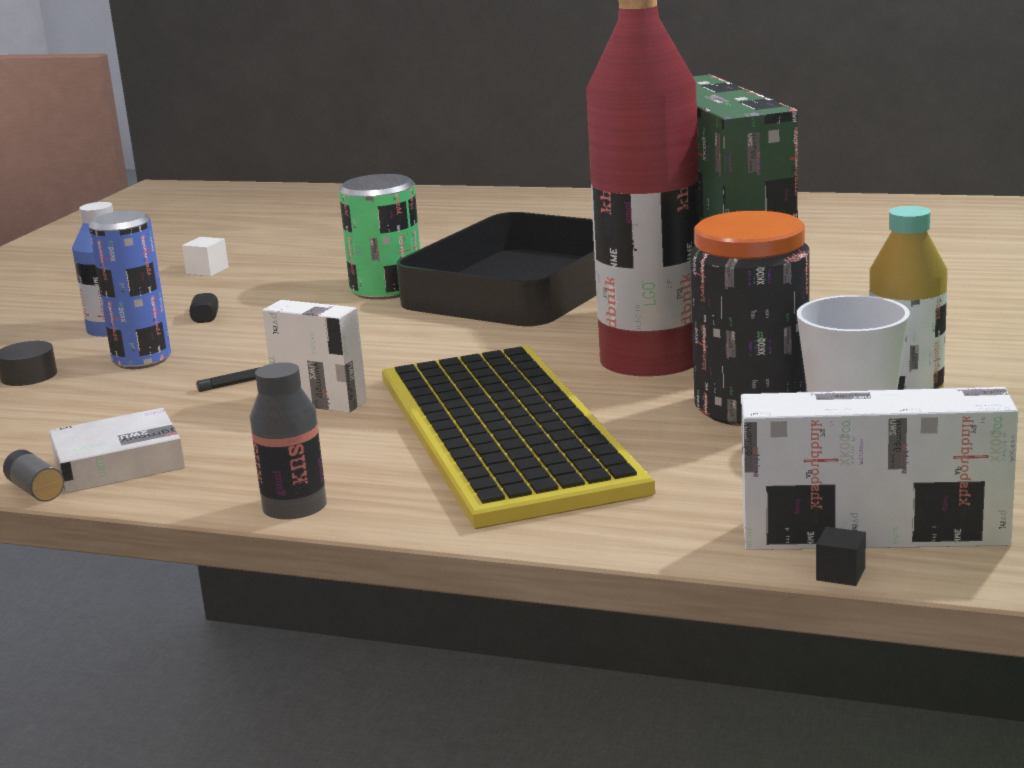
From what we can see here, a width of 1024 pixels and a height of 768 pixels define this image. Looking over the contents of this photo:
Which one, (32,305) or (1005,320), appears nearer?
(1005,320)

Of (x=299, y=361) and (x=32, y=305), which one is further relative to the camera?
(x=32, y=305)

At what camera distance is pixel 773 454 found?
3.202 ft

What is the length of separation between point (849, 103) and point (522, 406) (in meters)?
0.737

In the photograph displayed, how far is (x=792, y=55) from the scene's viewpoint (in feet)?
5.789

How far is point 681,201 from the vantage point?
125.6cm

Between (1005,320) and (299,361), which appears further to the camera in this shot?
(1005,320)

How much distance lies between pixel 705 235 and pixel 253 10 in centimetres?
100.1

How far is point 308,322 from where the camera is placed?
1255mm

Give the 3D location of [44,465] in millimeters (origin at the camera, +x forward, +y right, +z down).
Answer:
(1144, -341, 59)

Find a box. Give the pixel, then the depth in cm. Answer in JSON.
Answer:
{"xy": [319, 350], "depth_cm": 126.0}

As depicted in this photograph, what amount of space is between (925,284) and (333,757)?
113.5cm

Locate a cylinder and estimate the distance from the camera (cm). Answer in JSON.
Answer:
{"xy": [27, 363], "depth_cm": 137.7}

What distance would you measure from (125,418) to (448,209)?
71.0cm

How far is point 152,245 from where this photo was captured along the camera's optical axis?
138.2 centimetres

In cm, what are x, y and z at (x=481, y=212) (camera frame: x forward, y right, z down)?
(183.0, -3.6, -20.0)

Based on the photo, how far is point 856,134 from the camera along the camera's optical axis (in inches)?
69.80

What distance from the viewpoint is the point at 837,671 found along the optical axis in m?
2.031

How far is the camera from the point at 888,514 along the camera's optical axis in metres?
0.984
